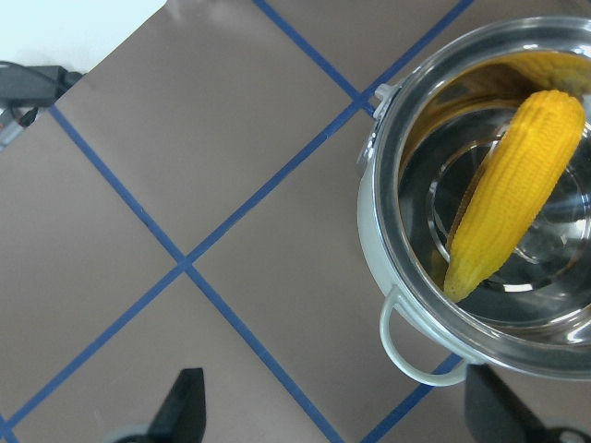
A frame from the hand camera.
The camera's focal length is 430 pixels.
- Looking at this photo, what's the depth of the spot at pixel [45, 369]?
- 16.7 in
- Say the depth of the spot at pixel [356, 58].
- 17.5 in
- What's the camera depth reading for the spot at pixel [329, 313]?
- 16.0 in
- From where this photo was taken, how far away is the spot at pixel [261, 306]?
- 16.2 in
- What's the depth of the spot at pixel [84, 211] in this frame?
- 17.6 in
